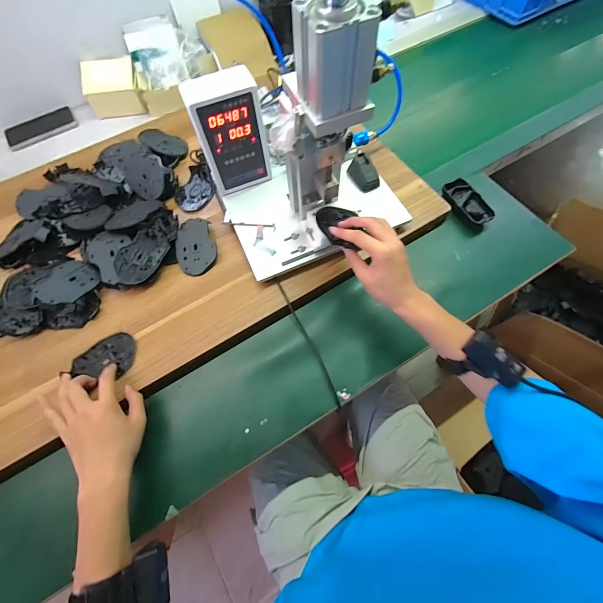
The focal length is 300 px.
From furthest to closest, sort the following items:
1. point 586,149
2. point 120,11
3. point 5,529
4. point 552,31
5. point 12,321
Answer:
point 586,149
point 552,31
point 120,11
point 12,321
point 5,529

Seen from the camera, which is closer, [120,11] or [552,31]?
[120,11]

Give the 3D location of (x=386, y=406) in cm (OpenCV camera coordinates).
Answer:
(17.4, 21.5, 62.4)

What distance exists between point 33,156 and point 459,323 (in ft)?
3.32

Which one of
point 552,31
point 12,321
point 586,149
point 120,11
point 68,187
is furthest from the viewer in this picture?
point 586,149

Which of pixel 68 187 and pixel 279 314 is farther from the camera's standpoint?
pixel 68 187

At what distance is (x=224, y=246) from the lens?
0.57 m

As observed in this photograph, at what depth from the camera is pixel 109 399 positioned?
42.8 cm

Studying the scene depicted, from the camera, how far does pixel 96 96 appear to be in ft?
2.39

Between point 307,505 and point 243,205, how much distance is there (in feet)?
1.86

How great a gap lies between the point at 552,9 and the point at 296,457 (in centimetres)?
134.0

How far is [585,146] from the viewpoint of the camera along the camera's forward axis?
3.105ft

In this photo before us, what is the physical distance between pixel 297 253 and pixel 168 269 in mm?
240

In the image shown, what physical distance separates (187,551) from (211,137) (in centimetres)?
122.6

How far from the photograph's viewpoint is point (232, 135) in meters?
0.50

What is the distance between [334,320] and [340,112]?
13.56 inches

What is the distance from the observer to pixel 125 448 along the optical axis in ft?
1.33

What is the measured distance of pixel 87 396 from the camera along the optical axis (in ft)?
1.39

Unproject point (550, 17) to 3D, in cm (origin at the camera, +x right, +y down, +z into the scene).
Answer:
(69.7, -79.5, 85.2)

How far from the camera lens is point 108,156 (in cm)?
65.1

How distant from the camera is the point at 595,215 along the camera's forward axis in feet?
2.97

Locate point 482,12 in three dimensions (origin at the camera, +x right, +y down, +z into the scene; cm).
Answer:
(54.5, -87.1, 91.5)

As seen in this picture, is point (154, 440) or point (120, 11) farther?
point (120, 11)
